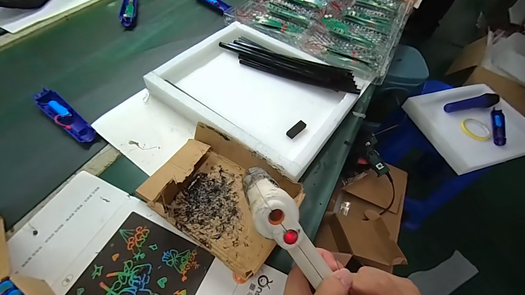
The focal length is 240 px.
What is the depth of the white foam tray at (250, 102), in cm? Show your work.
Edges: (182, 51), (330, 137)
True size ~ 36.2 cm
Size in the image = sqrt((330 - 182)**2 + (137 - 51)**2) = 171 px
Depth = focal length * true size / size in the image = 240 * 36.2 / 171 = 50.8 cm
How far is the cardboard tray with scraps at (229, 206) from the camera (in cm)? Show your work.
Edges: (166, 160), (275, 246)
True size ~ 20.7 cm
Size in the image = sqrt((275 - 166)**2 + (246 - 160)**2) = 139 px
Depth = focal length * true size / size in the image = 240 * 20.7 / 139 = 35.7 cm
